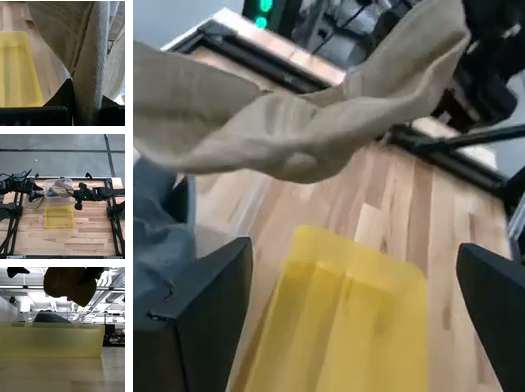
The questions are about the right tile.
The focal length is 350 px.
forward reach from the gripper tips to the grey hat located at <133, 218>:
13.8 cm
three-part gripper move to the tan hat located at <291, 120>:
left: 3.4 cm / up: 3.2 cm / forward: 8.7 cm
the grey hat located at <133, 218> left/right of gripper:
left
